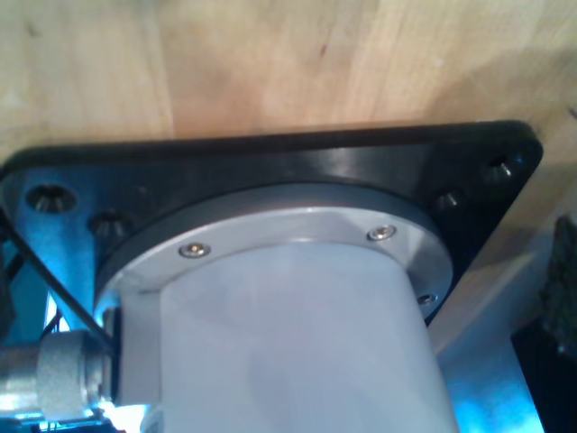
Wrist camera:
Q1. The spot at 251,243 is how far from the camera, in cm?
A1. roughly 14.5 cm

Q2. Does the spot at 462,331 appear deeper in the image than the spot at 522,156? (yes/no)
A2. yes

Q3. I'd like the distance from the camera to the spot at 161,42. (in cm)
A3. roughly 10.8 cm

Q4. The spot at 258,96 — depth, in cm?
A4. roughly 12.3 cm

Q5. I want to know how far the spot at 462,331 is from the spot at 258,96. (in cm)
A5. roughly 18.9 cm

